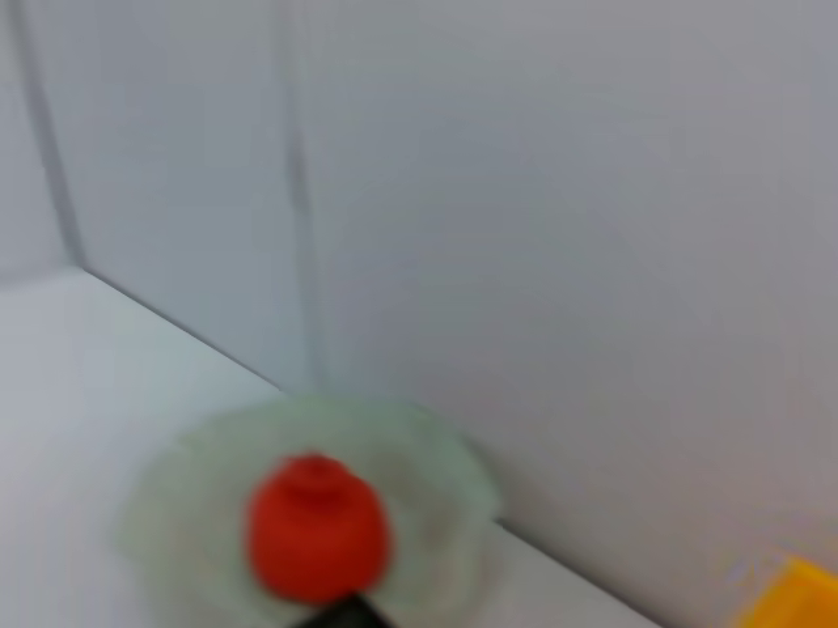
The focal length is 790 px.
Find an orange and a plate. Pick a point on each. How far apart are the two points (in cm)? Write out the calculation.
Orange: pixel (316, 526), depth ≈ 44.1 cm
Plate: pixel (183, 484), depth ≈ 49.2 cm
Difference in the image plane ≈ 8.9 cm
Depth difference = 49.2 − 44.1 = 5.1 cm
Total distance = √(difference in the image plane² + depth difference²) = √(8.9² + 5.1²) = 10.3 cm
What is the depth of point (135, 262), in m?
0.732
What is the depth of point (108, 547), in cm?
49.1
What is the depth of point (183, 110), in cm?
57.6
